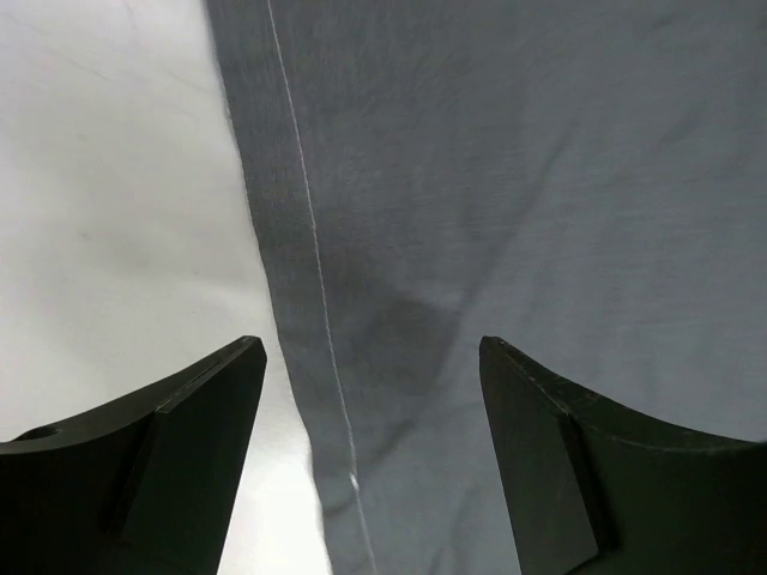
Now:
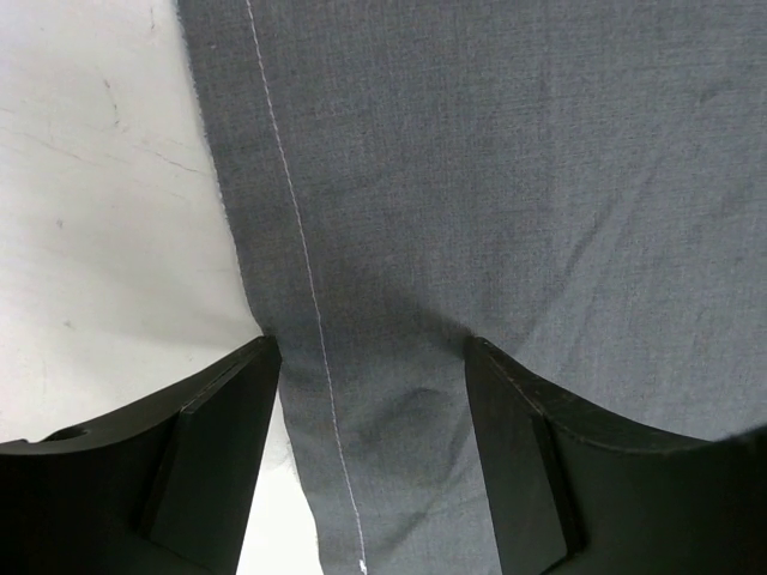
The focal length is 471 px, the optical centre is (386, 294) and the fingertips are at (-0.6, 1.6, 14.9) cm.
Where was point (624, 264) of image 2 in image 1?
[590, 182]
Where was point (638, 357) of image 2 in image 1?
[607, 273]
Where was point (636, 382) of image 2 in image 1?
[609, 301]
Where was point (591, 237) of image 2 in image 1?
[558, 154]
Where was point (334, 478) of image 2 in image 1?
[327, 390]
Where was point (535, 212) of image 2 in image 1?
[506, 128]
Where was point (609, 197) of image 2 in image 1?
[572, 117]
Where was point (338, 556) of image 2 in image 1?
[330, 470]
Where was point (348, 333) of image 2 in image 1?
[340, 246]
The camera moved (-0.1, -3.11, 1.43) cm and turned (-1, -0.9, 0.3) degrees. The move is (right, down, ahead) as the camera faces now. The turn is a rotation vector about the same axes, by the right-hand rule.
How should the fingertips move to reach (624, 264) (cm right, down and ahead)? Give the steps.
In image 1: (590, 182)
Lens distortion: small
Without the rotation = (590, 182) rotated by (1, 0.9, -0.3) degrees = (599, 171)
Shift in y = 171 - 264 = -93 px
Pixels from centre = 171 - 294 = -123 px
Depth = (focal length * move down - pixels from centre * move ahead) / shift = (471 * (-3.11) - (-123) * 1.43) / (-93) = (-1464.81 - (-175.89)) / (-93) = -1288.92 / (-93) = 13.9 cm
Right of the camera = (x - centre x) * depth / focal length = (624 - 386) * 13.9 / 471 = 7.0 cm
Down from the camera = (y - centre y) * depth / focal length = (264 - 294) * 13.9 / 471 = -0.9 cm
From the fingertips = (right, down, depth) - fingertips = (7.0, -0.9, 13.9) - (-0.6, 1.6, 14.9) = (7.6, -2.5, -1.0) cm
Would the fingertips close on that exact spot? no
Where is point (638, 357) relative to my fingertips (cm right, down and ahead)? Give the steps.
In image 1: (607, 273)
Lens distortion: small
Without the rotation = (607, 273) rotated by (1, 0.9, -0.3) degrees = (616, 263)
Shift in y = 263 - 357 = -94 px
Pixels from centre = 263 - 294 = -31 px
Depth = (focal length * move down - pixels from centre * move ahead) / shift = (471 * (-3.11) - (-31) * 1.43) / (-94) = (-1464.81 - (-44.33)) / (-94) = -1420.48 / (-94) = 15.1 cm
Right of the camera = (x - centre x) * depth / focal length = (638 - 386) * 15.1 / 471 = 8.1 cm
Down from the camera = (y - centre y) * depth / focal length = (357 - 294) * 15.1 / 471 = 2.0 cm
From the fingertips = (right, down, depth) - fingertips = (8.1, 2.0, 15.1) - (-0.6, 1.6, 14.9) = (8.7, 0.4, 0.2) cm
Would the fingertips close on that exact spot? no
